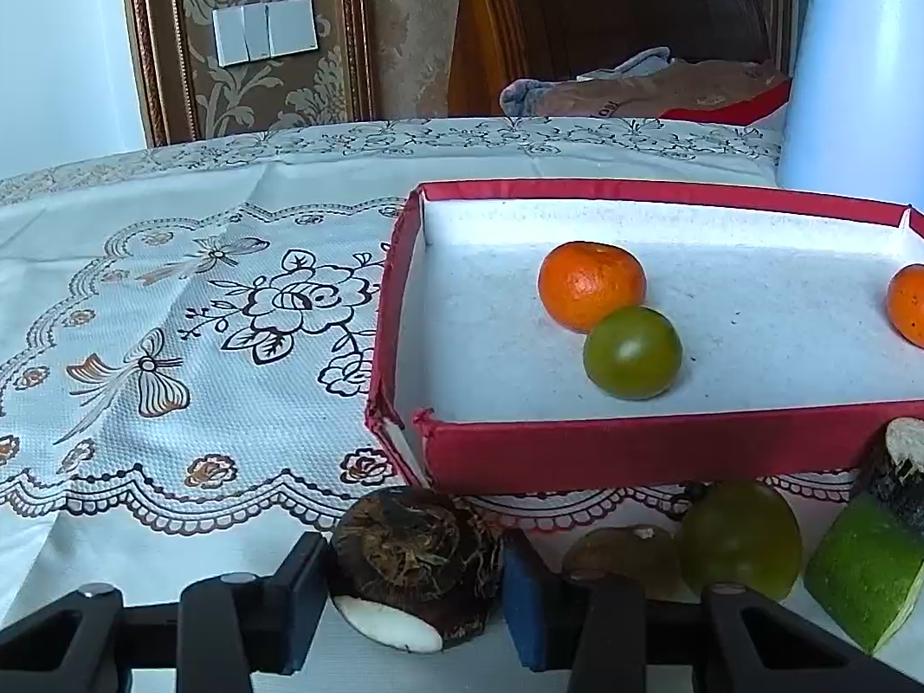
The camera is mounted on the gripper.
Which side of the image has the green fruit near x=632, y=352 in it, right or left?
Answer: right
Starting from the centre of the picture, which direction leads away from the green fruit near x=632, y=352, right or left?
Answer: left
